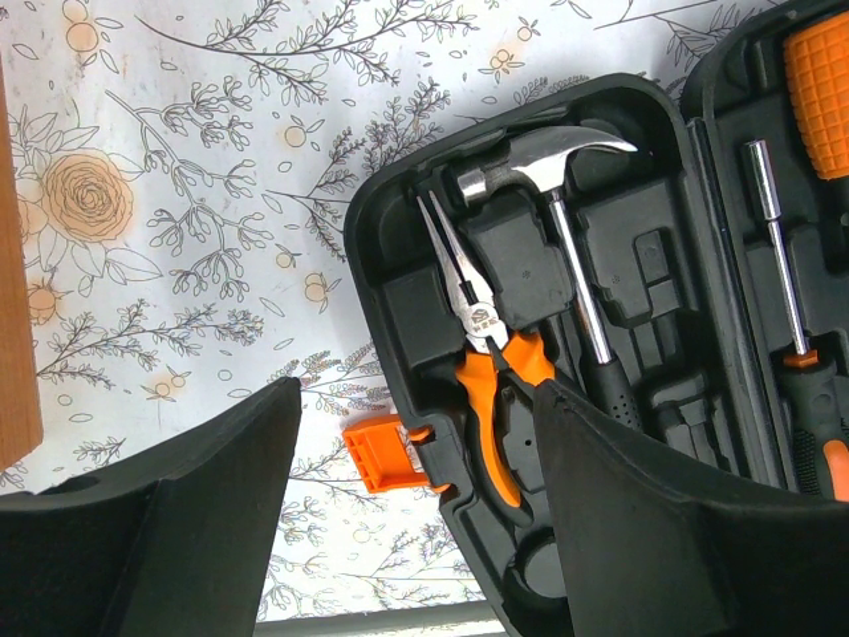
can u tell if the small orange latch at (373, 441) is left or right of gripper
left

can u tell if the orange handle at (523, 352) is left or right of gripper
right

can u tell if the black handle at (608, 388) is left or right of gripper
right

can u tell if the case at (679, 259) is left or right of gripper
right

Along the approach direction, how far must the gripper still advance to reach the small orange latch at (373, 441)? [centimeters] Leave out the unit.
3.7

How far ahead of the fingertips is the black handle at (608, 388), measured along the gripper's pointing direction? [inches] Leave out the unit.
1.8

